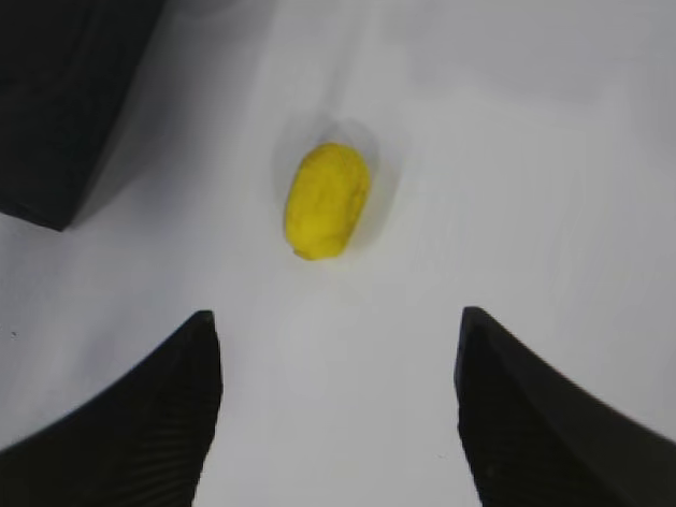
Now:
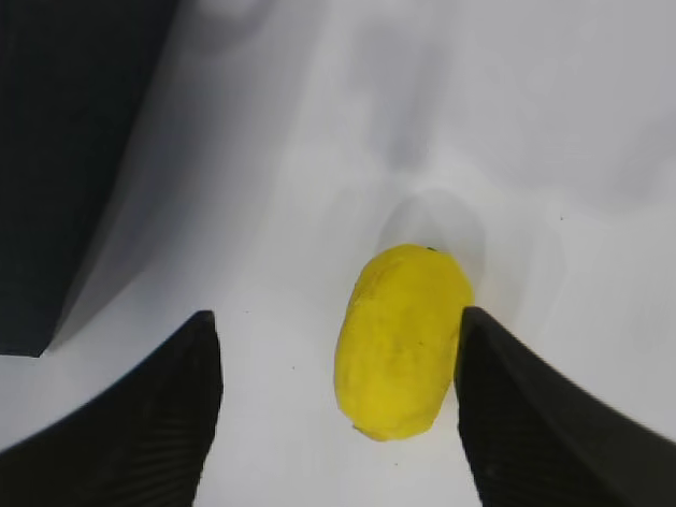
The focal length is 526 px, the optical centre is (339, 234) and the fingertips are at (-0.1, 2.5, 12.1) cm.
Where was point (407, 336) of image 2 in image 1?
[328, 189]
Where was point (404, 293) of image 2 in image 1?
[327, 164]
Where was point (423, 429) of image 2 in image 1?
[338, 250]
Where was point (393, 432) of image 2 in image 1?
[318, 250]
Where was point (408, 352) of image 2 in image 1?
[328, 198]
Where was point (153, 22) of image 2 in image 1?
out of view
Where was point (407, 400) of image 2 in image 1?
[326, 227]
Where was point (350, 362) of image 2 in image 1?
[293, 206]
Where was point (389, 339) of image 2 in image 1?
[317, 191]
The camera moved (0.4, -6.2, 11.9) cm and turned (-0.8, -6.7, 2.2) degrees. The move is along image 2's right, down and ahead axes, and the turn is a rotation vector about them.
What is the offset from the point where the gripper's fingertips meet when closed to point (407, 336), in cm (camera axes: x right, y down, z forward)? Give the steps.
Match in image 1: (328, 189)
Lens distortion: small
With the camera's turn undone = (328, 189) rotated by (0.8, 6.7, -2.2) degrees = (388, 181)
Parallax in y = 181 − 336 = -155 px
Pixels from centre = 181 − 234 = -53 px
Depth = (focal length × move down − pixels from centre × move ahead) / parallax = (526 × (-6.2) − (-53) × 11.9) / (-155) = (-3261.2 − (-630.7)) / (-155) = -2630.5 / (-155) = 17.0 cm
Right of the camera = (x − centre x) × depth / focal length = (407 − 339) × 17.0 / 526 = 2.2 cm
Down from the camera = (y − centre y) × depth / focal length = (336 − 234) × 17.0 / 526 = 3.3 cm
From the fingertips = (right, down, depth) − fingertips = (2.2, 3.3, 17.0) − (-0.1, 2.5, 12.1) = (2.3, 0.8, 4.9) cm
If I closed now, would that point be between the fingertips? no
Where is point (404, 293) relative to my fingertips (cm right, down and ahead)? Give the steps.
Match in image 1: (327, 164)
Lens distortion: small
With the camera's turn undone = (327, 164) rotated by (0.8, 6.7, -2.2) degrees = (386, 156)
Parallax in y = 156 − 293 = -137 px
Pixels from centre = 156 − 234 = -78 px
Depth = (focal length × move down − pixels from centre × move ahead) / parallax = (526 × (-6.2) − (-78) × 11.9) / (-137) = (-3261.2 − (-928.2)) / (-137) = -2333 / (-137) = 17.0 cm
Right of the camera = (x − centre x) × depth / focal length = (404 − 339) × 17.0 / 526 = 2.1 cm
Down from the camera = (y − centre y) × depth / focal length = (293 − 234) × 17.0 / 526 = 1.9 cm
From the fingertips = (right, down, depth) − fingertips = (2.1, 1.9, 17.0) − (-0.1, 2.5, 12.1) = (2.2, -0.6, 4.9) cm
If I closed now, would that point be between the fingertips? no
